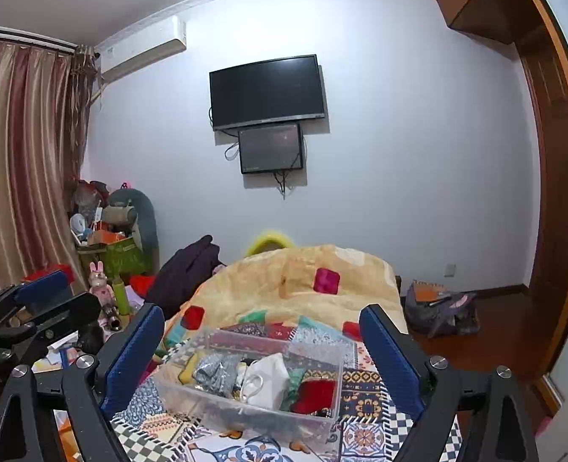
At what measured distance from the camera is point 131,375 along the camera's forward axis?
0.074 m

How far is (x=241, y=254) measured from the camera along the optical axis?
1828mm

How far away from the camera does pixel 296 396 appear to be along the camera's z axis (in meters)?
0.323

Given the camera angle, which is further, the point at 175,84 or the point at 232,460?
the point at 175,84

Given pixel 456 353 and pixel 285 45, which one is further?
pixel 285 45

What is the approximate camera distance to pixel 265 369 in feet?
1.062

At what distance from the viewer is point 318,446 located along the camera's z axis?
0.870 feet

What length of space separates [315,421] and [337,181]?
1495 mm

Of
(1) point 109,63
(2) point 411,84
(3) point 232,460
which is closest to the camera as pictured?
(3) point 232,460

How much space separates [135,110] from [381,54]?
1.893 m

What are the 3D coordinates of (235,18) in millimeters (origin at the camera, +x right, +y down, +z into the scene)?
(-309, -1584, 1447)

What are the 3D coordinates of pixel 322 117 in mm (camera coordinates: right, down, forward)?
(245, -687, 1481)

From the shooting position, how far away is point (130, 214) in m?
1.696

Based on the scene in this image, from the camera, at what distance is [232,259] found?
184.8 cm

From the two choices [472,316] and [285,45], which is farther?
[285,45]

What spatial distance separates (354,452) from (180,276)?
2.976 ft

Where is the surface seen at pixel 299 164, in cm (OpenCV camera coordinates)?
(9.4, -40.1, 155.5)

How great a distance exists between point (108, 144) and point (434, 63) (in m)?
2.634

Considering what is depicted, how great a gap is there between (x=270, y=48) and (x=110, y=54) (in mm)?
1441

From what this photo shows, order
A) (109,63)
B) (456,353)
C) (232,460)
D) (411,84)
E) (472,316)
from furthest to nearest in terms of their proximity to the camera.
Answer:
(109,63) > (411,84) > (472,316) > (456,353) > (232,460)

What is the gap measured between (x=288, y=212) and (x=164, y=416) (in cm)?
148.5

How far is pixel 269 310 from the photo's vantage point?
0.753 meters

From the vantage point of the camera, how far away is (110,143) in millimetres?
1806
